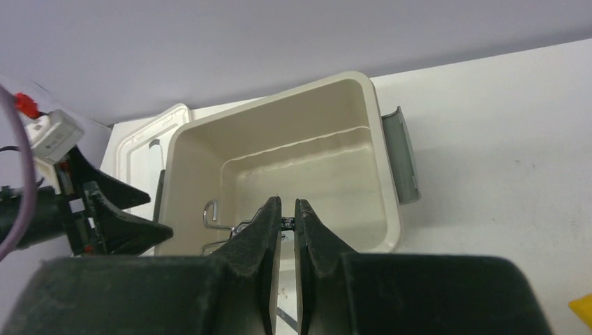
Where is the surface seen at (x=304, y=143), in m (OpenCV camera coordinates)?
(0.016, -0.036, 0.467)

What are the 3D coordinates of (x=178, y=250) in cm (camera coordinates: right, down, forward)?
(-15.5, 11.3, 40.5)

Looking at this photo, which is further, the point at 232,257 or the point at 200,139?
the point at 200,139

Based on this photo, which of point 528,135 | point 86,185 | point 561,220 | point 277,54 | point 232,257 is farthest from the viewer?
point 277,54

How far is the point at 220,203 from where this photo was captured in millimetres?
482

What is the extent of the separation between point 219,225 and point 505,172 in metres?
0.404

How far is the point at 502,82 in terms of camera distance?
1.362ft

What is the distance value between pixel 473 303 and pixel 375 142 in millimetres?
286

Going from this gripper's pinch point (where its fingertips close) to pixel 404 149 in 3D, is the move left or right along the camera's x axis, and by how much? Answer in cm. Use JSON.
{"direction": "right", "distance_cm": 11.5}

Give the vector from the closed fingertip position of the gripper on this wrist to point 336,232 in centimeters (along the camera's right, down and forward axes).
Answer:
(6.5, 7.5, 28.4)

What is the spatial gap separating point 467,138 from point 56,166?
48.1cm

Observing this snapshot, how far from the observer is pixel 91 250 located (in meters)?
0.292

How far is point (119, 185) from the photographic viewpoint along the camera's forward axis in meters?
0.400

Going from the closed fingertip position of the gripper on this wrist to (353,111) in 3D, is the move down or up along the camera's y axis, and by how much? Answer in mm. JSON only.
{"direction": "up", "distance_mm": 91}

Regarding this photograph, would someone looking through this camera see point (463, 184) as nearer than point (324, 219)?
Yes

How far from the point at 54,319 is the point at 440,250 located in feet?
1.341

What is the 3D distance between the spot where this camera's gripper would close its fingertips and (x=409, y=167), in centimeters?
19.2

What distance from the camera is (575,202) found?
1.097 feet

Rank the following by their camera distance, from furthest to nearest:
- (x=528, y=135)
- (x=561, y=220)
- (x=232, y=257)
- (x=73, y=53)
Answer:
(x=73, y=53) > (x=528, y=135) > (x=561, y=220) > (x=232, y=257)

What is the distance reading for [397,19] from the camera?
1.321 ft

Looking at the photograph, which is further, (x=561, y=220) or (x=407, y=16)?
(x=407, y=16)

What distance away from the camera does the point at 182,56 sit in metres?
0.514

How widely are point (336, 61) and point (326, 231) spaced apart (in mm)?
441

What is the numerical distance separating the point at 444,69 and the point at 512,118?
0.397 feet

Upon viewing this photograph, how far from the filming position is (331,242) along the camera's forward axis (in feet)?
0.292

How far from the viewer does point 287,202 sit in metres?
0.484

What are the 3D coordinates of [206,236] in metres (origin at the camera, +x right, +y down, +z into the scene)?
(-0.130, 0.104, 0.454)
